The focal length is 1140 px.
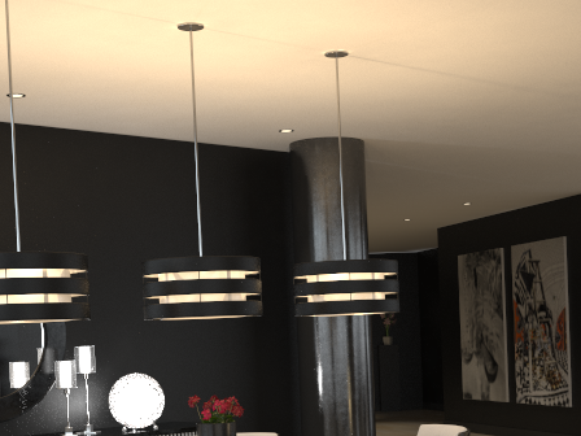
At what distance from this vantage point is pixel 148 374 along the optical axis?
25.7ft

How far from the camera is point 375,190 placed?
11372 millimetres

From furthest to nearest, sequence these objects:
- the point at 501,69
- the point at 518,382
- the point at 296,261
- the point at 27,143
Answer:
the point at 518,382 → the point at 296,261 → the point at 27,143 → the point at 501,69

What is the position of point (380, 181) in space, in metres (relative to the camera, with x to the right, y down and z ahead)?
(0.84, -0.33, 10.74)

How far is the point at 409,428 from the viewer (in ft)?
51.1

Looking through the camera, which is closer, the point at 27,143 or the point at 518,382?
the point at 27,143

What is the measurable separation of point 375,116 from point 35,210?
7.46 ft

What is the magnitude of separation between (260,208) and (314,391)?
56.9 inches

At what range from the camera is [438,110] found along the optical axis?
24.7 feet

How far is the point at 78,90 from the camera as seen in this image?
6578 mm

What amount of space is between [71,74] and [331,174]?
257 centimetres

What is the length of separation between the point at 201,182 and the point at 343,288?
2.97 m

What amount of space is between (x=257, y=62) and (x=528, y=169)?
190 inches

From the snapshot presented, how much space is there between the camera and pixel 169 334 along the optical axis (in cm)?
799

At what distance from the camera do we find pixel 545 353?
12.8 meters

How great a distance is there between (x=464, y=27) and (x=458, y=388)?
10.0m

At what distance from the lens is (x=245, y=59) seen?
600 cm

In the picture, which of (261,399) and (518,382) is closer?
(261,399)

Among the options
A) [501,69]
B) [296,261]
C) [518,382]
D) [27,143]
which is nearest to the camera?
[501,69]

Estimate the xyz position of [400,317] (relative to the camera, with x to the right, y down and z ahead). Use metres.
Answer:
(1.90, 1.72, 19.76)

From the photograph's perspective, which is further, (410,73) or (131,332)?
(131,332)

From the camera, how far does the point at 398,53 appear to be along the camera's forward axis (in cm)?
600

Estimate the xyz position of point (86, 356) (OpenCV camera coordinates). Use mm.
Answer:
(-1288, 872, 7226)
